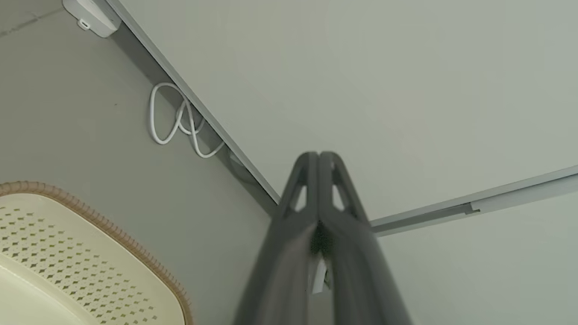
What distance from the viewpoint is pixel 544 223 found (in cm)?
82.0

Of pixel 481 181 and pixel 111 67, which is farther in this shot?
pixel 481 181

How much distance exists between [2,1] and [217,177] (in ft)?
1.613

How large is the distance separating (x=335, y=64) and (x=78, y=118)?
44.0cm

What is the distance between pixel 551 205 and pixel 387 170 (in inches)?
15.39

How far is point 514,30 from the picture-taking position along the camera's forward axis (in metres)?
0.556

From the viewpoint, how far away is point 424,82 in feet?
2.128

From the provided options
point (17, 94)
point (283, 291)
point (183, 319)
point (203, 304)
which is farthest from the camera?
point (203, 304)

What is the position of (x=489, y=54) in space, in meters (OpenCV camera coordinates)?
(0.351, -0.189, 0.591)

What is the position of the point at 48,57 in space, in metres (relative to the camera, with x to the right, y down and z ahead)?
(-0.382, -0.170, 0.607)

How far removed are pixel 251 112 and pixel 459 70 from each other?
41.5 centimetres

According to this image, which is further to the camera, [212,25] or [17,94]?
[212,25]

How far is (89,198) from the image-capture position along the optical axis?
0.600 m

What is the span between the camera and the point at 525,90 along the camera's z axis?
2.040 ft

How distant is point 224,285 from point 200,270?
0.074 m

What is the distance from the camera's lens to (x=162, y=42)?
69.7 centimetres

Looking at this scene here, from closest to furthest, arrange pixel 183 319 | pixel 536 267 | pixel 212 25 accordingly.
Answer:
1. pixel 183 319
2. pixel 212 25
3. pixel 536 267

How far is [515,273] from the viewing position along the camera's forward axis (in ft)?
3.122

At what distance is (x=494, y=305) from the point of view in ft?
3.459

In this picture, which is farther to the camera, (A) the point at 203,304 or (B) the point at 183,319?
(A) the point at 203,304

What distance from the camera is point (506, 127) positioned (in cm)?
67.8

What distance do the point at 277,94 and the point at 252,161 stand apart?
19.5 centimetres

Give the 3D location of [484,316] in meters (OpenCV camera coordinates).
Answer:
(0.610, 0.483, 1.103)
